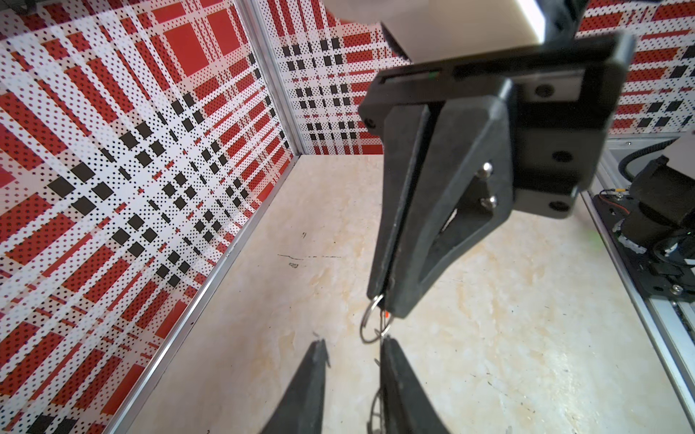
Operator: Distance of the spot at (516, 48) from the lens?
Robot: From the lens, the spot at (516, 48) is about 92 millimeters away.
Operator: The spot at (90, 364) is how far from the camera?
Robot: The spot at (90, 364) is at a depth of 381 millimeters.
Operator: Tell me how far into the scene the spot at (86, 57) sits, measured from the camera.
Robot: In this image, the depth of the spot at (86, 57) is roughly 340 millimeters.
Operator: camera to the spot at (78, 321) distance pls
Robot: Along the camera's viewing axis, the spot at (78, 321) is 363 millimeters out.
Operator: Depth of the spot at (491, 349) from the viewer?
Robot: The distance from the camera to the spot at (491, 349) is 349 millimeters.
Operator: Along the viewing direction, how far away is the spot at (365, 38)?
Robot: The spot at (365, 38) lies at roughly 579 millimeters from the camera.
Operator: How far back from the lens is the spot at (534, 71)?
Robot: The camera is separated from the spot at (534, 71) by 88 millimeters.
